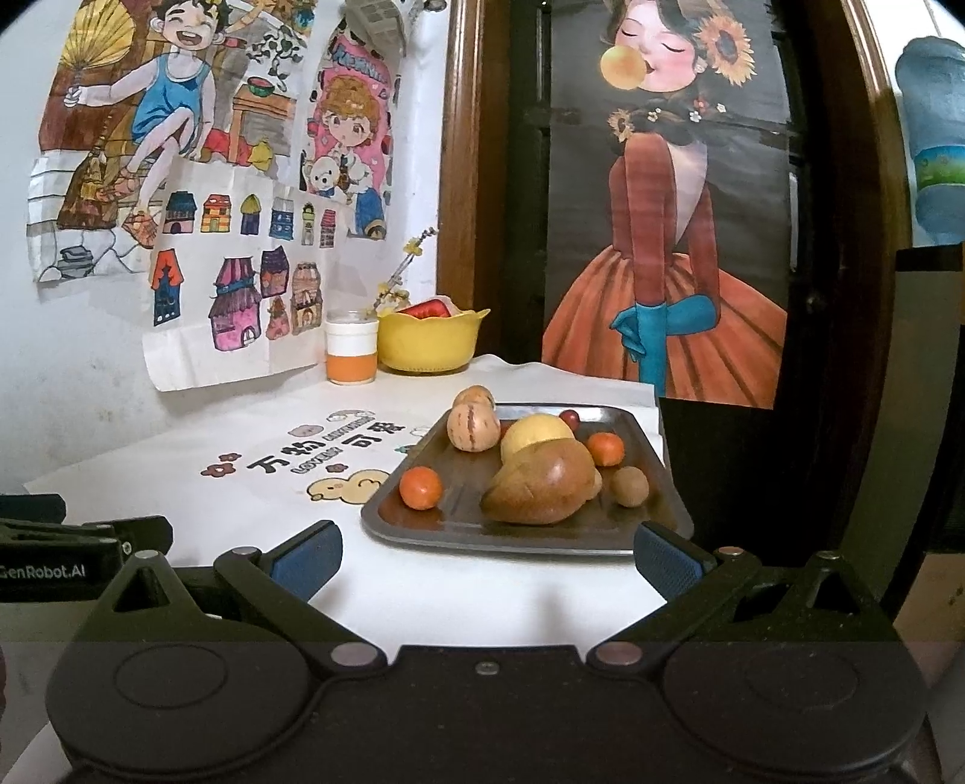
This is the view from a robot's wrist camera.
- Suppose the striped tan fruit at [472, 427] was accidentally set down in the painted poster at [664, 242]'s spot. To return it, should it go left or right in this view?
- Left.
- Which side of the painted poster at [664, 242], left or right as the camera sees it, would you poke so that it slides closer to the striped tan fruit at [472, 427]?
- Right.
- If someone blew on the metal tray at [655, 462] from the side facing the middle of the photo, which way would it drift in the image, left or right?
- Right.
- If a printer prints this photo starting from its bottom edge, which of the painted poster at [664, 242] or the striped tan fruit at [472, 427] gets printed first?
- The striped tan fruit.
- If you counted objects on each side of the photo's vertical midline, which side's count, right or left, would leave out the metal tray at [655, 462]?
- Left.
